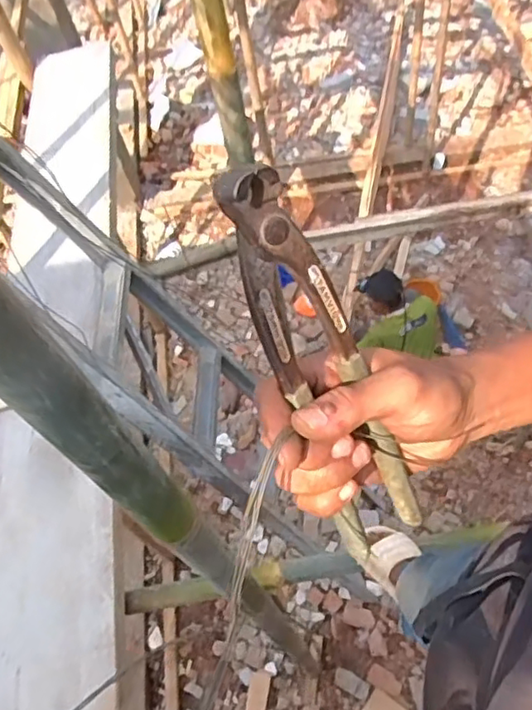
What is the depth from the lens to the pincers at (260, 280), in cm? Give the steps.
Edges: (214, 180), (369, 557)
Real size across the line of sight ≈ 19.3 cm
Apparent size = sqrt((369 - 214)^2 + (557 - 180)^2) = 408 px
Focal length ≈ 620 px
Depth = focal length * real size / apparent size = 620 * 19.3 / 408 = 29.3 cm
